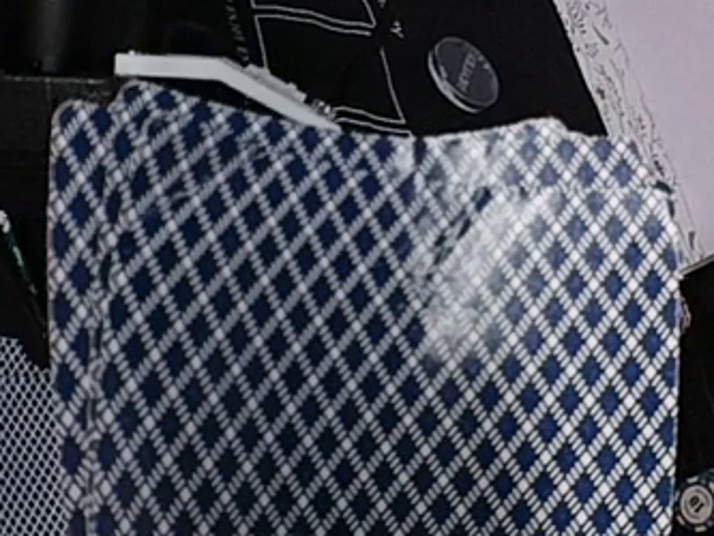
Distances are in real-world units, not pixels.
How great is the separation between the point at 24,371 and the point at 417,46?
0.349m

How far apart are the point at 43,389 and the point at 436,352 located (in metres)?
0.253

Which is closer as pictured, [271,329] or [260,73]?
[271,329]

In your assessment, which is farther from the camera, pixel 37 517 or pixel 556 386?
pixel 37 517

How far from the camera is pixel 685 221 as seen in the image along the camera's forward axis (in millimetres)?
646

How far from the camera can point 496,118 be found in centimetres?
52.1

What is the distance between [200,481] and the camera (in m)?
0.058

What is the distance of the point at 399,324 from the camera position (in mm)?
69

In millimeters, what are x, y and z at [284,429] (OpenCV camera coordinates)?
(-6, 14, 63)

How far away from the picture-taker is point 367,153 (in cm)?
7.3

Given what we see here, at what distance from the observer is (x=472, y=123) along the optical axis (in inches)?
19.76

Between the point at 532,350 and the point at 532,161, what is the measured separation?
21 mm

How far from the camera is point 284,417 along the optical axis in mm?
63

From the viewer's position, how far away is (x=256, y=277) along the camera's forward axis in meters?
0.065

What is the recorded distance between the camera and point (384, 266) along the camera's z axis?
7.0cm

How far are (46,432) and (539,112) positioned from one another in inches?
17.17

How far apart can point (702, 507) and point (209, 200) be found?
1.616ft

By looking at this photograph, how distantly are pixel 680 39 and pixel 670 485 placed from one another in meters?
0.702

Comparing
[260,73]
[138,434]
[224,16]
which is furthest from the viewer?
[224,16]

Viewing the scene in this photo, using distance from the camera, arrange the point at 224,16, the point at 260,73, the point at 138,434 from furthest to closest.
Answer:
the point at 224,16 → the point at 260,73 → the point at 138,434

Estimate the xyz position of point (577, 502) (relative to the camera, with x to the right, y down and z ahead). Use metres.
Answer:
(0.021, 0.023, 0.067)

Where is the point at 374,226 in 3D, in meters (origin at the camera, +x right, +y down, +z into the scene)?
(0.002, -0.004, 0.071)

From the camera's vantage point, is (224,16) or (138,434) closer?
(138,434)
